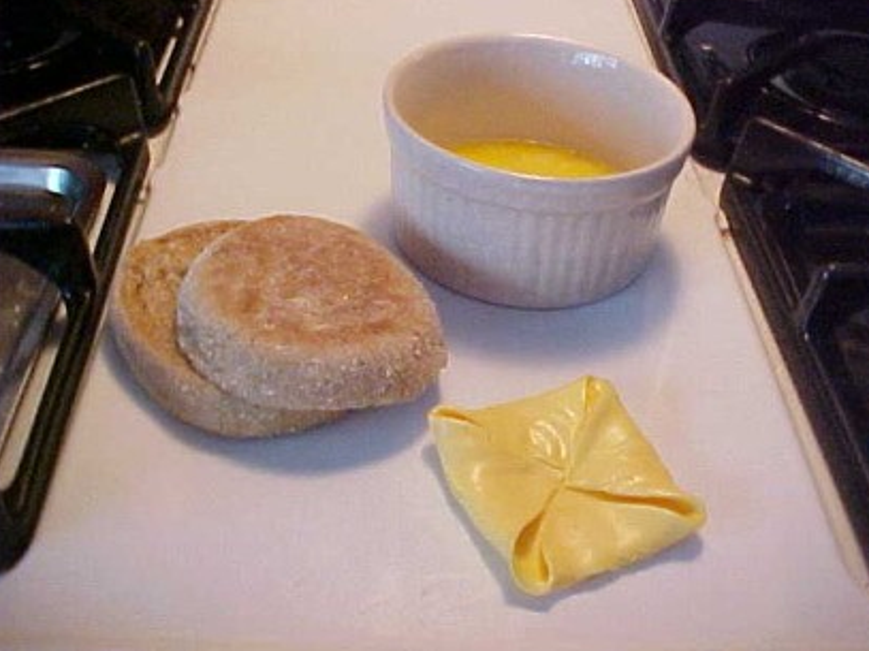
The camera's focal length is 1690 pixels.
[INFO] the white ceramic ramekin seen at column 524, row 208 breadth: 9.2 cm.
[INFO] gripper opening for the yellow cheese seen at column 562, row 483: 6.2 cm.
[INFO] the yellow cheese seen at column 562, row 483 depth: 47.7 cm.
